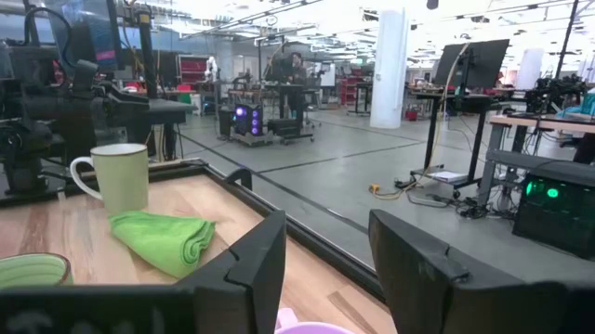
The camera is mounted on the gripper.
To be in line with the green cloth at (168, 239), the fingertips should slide 192 millimeters left.
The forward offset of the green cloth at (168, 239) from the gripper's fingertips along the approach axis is 261 millimeters.
